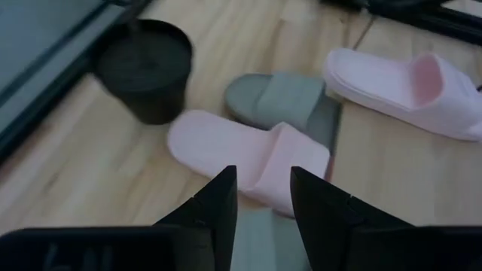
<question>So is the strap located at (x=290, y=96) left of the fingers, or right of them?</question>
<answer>Right.</answer>
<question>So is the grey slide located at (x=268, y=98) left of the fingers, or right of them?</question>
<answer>Right.</answer>
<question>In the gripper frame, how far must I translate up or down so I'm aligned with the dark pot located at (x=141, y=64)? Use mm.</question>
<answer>Up by 39 millimetres.</answer>
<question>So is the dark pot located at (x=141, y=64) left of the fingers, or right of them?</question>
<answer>Left.</answer>
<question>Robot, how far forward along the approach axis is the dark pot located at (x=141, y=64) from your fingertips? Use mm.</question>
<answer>Around 212 millimetres.</answer>
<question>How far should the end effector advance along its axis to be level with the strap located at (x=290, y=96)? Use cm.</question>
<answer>Around 23.5 centimetres.</answer>
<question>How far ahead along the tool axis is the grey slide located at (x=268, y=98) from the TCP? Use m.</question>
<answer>Around 0.236 metres.</answer>
